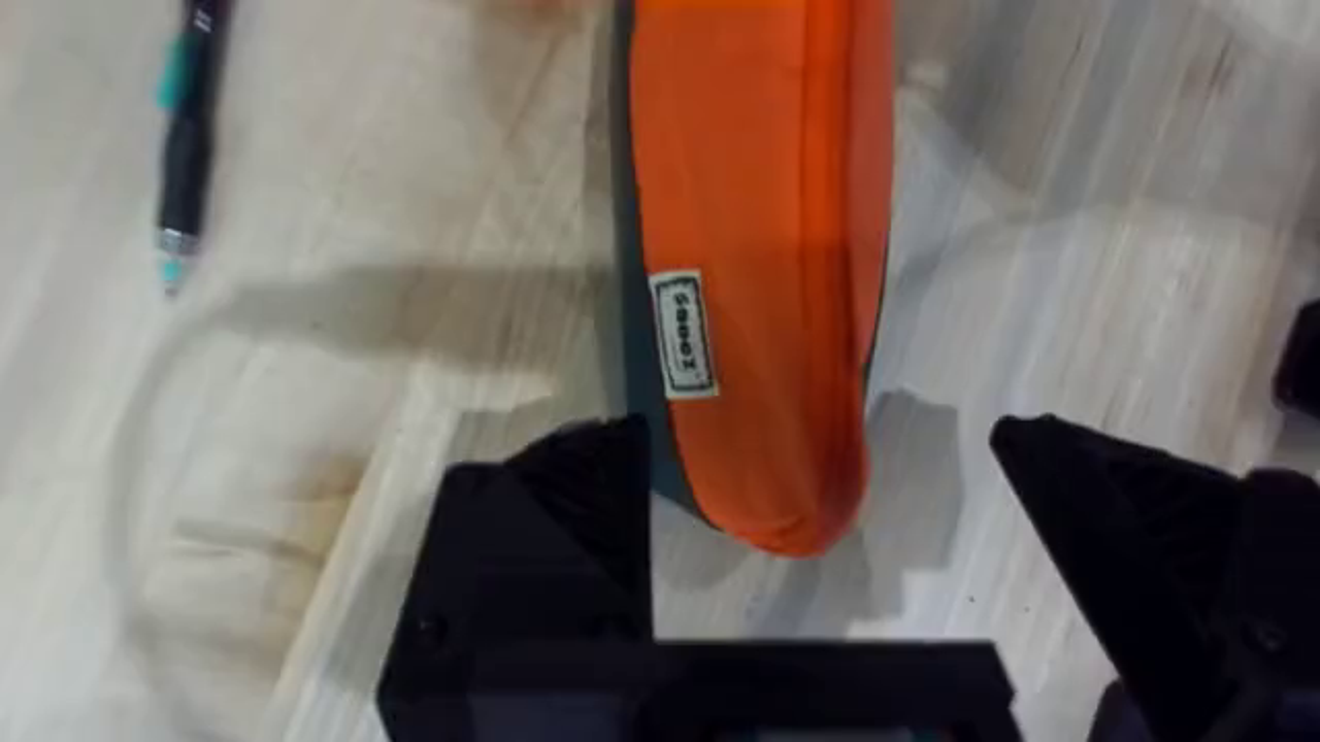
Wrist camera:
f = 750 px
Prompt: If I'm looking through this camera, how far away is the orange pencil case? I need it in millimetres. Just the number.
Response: 179

